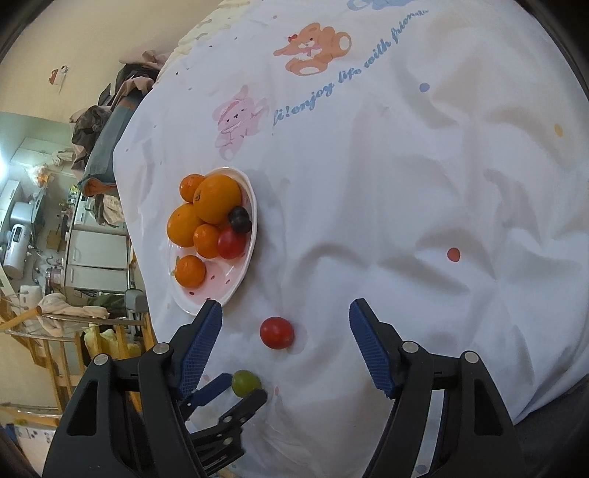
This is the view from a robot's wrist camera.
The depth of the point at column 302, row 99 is 223 millimetres.
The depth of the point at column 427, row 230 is 132 millimetres.
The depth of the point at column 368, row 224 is 165 millimetres.
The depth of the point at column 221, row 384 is 214 millimetres.
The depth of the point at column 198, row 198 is 248 millimetres.
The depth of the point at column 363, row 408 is 130 millimetres.
